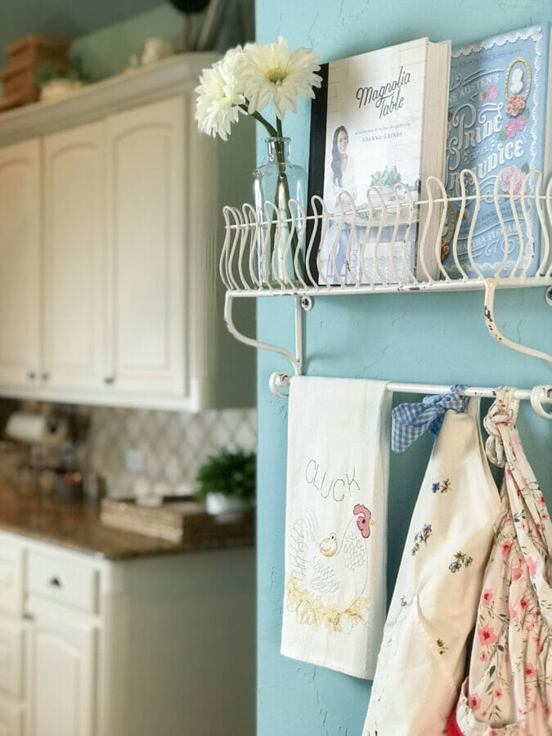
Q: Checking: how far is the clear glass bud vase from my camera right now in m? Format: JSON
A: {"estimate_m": 1.67}
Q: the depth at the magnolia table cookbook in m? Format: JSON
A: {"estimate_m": 1.60}
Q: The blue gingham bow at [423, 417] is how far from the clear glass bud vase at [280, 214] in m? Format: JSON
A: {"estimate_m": 0.30}
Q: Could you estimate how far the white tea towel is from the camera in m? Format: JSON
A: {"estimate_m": 1.68}
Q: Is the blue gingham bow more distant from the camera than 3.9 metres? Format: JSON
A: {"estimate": false}
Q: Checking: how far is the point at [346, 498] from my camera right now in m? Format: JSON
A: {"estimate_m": 1.67}
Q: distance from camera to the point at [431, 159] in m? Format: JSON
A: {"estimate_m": 1.56}
